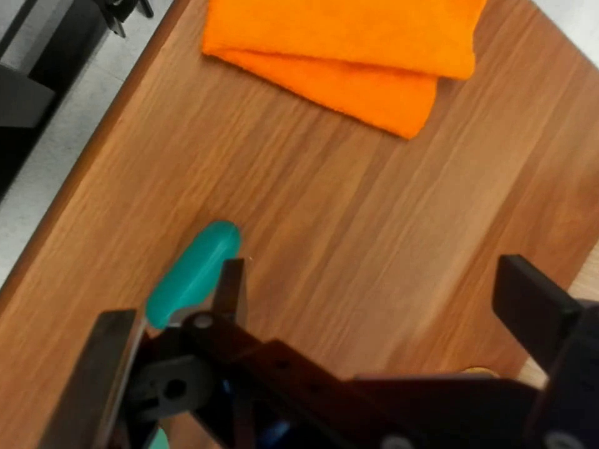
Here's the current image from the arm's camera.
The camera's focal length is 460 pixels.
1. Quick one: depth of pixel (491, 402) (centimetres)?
9.0 cm
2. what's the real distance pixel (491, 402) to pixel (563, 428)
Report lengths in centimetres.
1.8 cm
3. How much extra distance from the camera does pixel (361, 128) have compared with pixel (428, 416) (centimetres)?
20.1 cm
